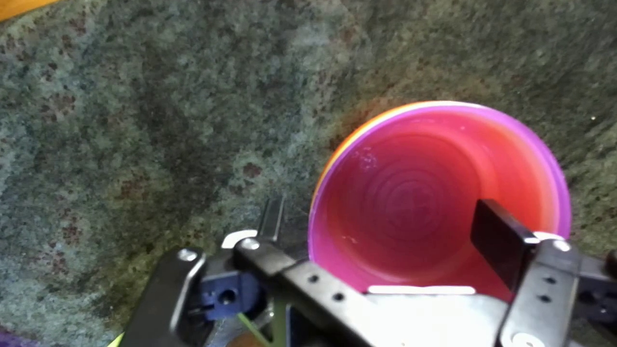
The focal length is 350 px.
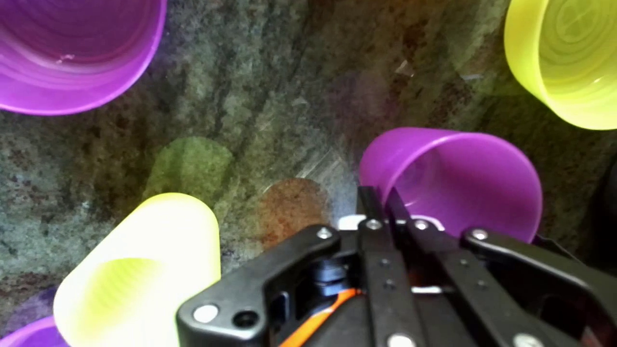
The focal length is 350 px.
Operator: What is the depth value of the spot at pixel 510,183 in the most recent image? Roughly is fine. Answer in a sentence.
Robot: The spot at pixel 510,183 in the most recent image lies at roughly 7 inches from the camera.
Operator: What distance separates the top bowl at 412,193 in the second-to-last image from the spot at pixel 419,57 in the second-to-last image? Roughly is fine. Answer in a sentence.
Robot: A straight line from the top bowl at 412,193 in the second-to-last image to the spot at pixel 419,57 in the second-to-last image would be 3 inches long.
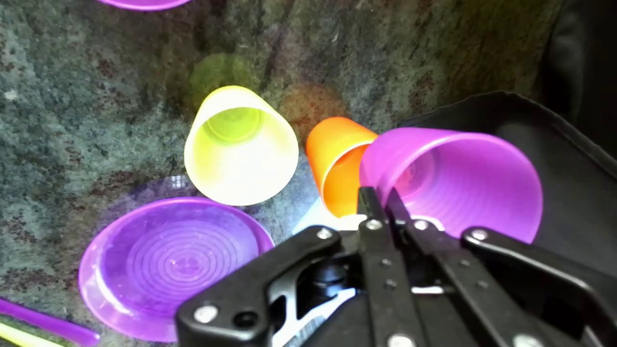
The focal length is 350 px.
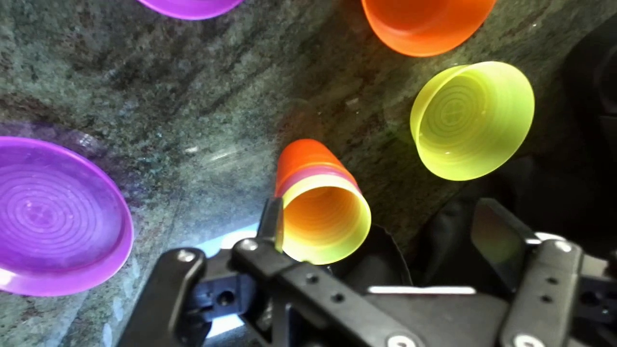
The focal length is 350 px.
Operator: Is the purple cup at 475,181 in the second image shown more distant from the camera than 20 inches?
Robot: no
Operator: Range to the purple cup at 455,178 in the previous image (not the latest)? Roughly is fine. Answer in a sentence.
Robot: The purple cup at 455,178 in the previous image (not the latest) sits 8 inches from the camera.
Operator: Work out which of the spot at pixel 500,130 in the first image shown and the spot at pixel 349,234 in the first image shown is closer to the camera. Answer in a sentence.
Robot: The nearer to the camera, of the spot at pixel 500,130 in the first image shown and the spot at pixel 349,234 in the first image shown, is the spot at pixel 500,130 in the first image shown.
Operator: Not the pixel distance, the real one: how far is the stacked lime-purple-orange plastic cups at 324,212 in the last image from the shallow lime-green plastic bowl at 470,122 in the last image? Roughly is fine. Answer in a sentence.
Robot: The distance of the stacked lime-purple-orange plastic cups at 324,212 in the last image from the shallow lime-green plastic bowl at 470,122 in the last image is about 8 inches.
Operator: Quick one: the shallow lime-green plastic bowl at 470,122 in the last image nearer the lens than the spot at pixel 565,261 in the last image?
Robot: no
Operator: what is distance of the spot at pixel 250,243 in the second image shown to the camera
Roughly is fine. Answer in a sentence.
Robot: The distance between the lens and the spot at pixel 250,243 in the second image shown is 10 inches.
